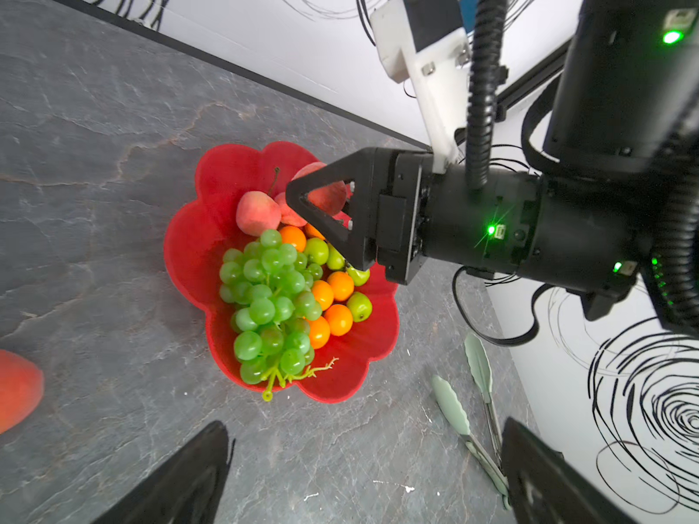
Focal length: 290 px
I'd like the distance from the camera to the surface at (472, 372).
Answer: Approximately 50 cm.
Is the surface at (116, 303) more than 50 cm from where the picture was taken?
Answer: No.
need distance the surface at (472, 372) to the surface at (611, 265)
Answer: It's about 42 cm.
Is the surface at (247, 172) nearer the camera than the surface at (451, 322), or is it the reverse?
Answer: The surface at (247, 172) is in front.
